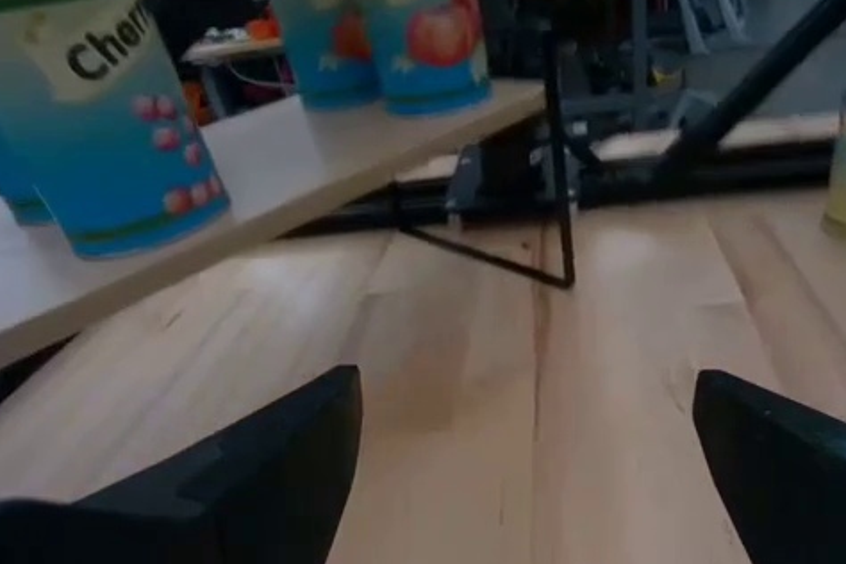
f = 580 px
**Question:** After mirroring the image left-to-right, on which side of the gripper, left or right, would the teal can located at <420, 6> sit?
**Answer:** right

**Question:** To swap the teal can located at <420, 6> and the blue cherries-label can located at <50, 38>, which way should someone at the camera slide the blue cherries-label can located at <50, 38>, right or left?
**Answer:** right

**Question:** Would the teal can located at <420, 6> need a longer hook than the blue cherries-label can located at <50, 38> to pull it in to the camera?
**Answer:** yes

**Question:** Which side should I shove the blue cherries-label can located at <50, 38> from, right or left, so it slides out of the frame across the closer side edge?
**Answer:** right

